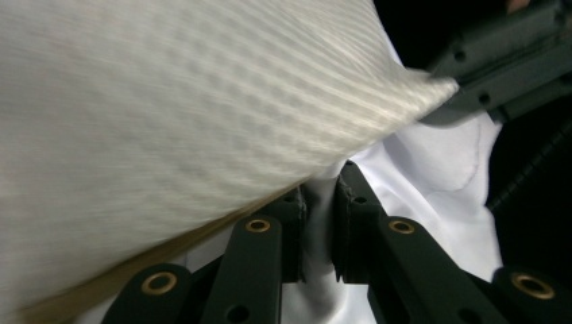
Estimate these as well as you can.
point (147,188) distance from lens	83 mm.
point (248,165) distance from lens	85 mm.
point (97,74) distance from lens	76 mm.
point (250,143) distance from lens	84 mm.
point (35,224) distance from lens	82 mm.
